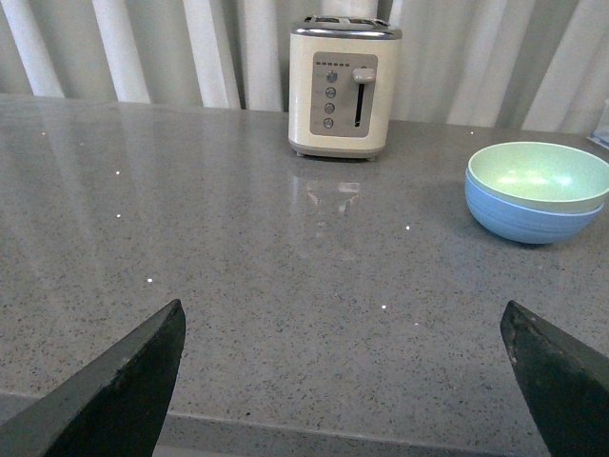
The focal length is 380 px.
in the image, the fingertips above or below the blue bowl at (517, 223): Below.
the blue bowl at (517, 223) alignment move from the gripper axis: Right 20 centimeters / down 11 centimeters.
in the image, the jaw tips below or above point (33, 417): Above.
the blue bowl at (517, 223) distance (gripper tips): 34 centimeters.
